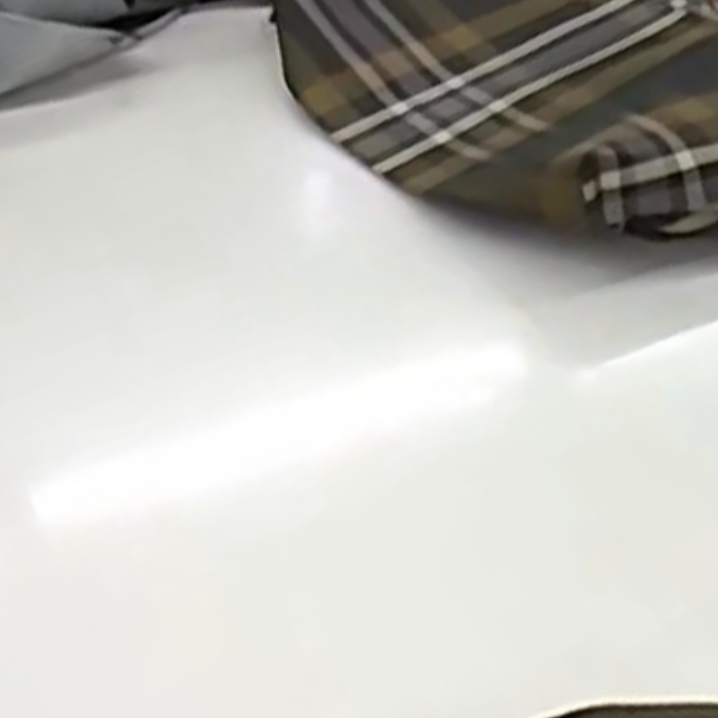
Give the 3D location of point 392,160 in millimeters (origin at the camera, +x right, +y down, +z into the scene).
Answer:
(13, -78, 494)

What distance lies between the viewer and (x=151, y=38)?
0.577 meters

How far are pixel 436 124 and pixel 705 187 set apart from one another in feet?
0.408

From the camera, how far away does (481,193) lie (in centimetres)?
46.4

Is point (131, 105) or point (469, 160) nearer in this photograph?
point (469, 160)

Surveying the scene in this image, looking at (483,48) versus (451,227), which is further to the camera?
(483,48)

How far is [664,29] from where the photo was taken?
526 millimetres

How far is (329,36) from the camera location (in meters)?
0.538

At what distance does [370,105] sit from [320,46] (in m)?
0.042

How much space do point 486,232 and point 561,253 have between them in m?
0.032

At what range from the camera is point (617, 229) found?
17.07 inches

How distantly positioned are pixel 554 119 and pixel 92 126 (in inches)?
7.29

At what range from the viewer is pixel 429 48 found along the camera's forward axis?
0.535m

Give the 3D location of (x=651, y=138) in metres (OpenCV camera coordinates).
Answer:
(0.098, -0.074, 0.420)

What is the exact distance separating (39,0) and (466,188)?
207 mm

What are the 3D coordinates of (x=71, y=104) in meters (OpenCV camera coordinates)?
(-0.120, -0.107, 0.542)

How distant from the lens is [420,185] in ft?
1.565

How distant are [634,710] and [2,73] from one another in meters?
0.369

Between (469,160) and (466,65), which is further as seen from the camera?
(466,65)

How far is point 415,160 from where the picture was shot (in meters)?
0.491

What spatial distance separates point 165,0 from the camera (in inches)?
23.76
